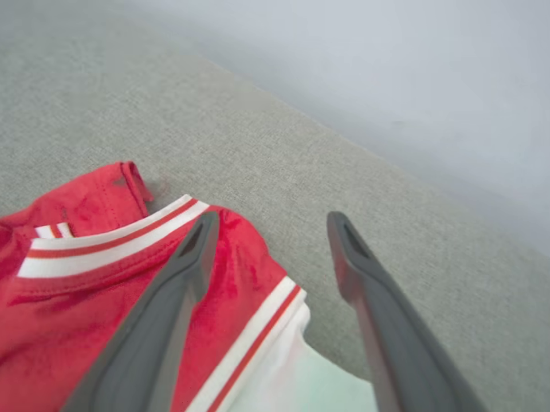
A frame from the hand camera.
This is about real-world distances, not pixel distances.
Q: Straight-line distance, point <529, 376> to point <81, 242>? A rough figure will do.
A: 0.28 metres
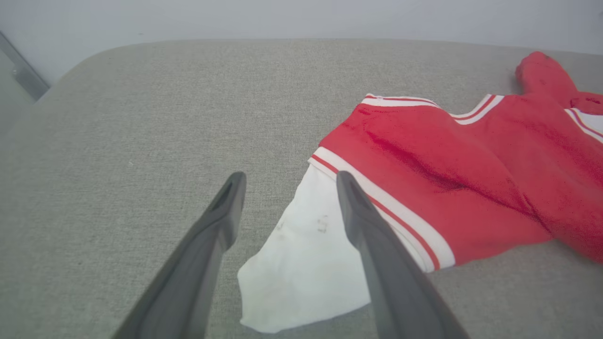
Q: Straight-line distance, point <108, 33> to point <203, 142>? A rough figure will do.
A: 0.54 metres
